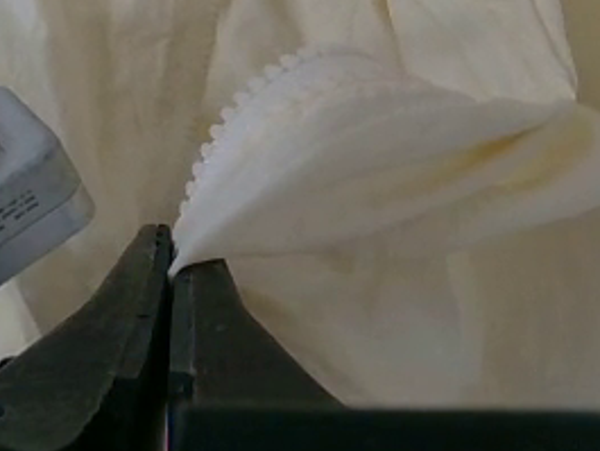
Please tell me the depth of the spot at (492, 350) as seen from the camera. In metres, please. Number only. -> 0.256
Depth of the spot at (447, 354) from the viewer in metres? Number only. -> 0.259
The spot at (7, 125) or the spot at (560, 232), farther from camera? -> spot at (560, 232)
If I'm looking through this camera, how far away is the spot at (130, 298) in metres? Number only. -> 0.109
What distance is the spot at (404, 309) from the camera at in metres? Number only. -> 0.261
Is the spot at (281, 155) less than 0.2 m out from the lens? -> yes
